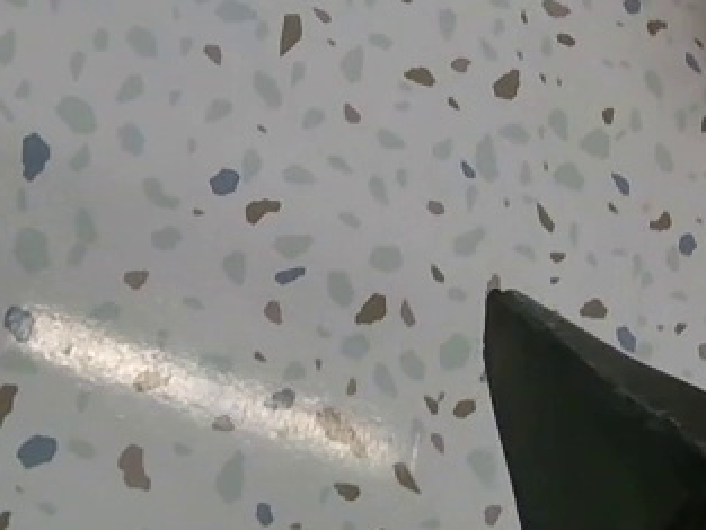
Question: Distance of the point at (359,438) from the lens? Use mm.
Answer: The point at (359,438) sits about 421 millimeters away.

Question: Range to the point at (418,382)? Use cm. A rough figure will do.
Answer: The camera is 44 centimeters from the point at (418,382).

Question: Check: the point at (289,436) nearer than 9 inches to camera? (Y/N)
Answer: N

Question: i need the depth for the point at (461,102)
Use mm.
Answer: Somewhere near 488 millimeters.

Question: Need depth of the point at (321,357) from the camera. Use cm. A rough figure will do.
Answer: Its depth is about 42 centimeters.

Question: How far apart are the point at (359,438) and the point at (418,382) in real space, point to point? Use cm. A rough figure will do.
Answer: My estimate is 4 centimeters.

